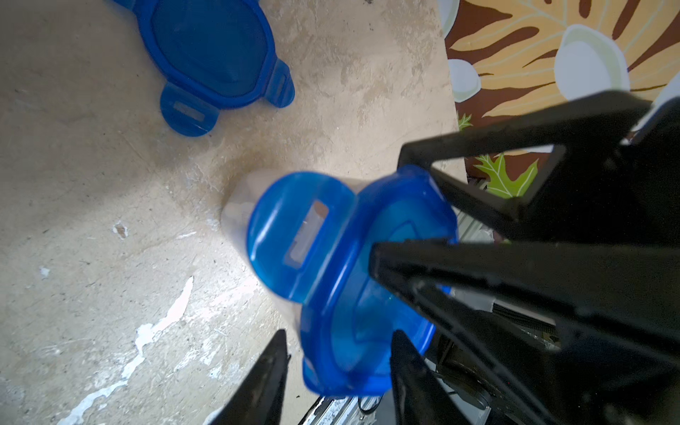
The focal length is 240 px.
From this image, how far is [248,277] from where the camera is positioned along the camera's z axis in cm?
20.7

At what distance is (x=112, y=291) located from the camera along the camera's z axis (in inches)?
6.03

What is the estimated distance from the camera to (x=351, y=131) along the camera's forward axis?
0.259 m

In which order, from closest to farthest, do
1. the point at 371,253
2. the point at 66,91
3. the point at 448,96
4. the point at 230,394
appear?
the point at 371,253 < the point at 66,91 < the point at 230,394 < the point at 448,96

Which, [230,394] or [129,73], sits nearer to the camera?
[129,73]

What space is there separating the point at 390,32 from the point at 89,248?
331 millimetres

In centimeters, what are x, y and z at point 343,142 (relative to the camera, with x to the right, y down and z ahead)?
(0.6, -6.7, 25.4)

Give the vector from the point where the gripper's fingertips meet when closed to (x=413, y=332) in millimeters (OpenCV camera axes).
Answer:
(34, 2, 14)

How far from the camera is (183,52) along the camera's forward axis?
157 mm

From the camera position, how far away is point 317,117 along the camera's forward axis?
23.1 cm

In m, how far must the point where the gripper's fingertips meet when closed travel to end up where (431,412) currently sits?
0.043

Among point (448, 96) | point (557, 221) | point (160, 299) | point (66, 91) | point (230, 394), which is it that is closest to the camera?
point (557, 221)

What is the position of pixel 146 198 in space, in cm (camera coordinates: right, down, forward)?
(-12.7, -0.7, 15.9)

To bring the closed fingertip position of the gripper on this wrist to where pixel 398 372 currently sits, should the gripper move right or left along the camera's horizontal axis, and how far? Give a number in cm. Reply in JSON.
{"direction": "right", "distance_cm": 2.0}

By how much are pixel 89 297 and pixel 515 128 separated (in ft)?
0.792

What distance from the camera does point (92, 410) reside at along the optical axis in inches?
6.06

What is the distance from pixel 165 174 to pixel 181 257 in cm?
5.6

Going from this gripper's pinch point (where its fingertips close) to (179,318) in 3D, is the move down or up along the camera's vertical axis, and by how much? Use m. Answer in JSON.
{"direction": "down", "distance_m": 0.026}

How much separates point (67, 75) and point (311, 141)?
0.158 m

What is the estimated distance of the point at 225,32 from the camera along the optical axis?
6.67 inches

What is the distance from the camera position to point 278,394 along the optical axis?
8.0cm

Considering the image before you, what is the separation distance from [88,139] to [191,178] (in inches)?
2.16

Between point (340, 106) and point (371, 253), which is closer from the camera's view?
point (371, 253)

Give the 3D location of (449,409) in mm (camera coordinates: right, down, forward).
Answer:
(28, 47, 60)

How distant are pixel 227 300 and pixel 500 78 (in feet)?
1.551

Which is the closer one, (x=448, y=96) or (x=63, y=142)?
(x=63, y=142)

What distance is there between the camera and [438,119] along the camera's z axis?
36.0 cm
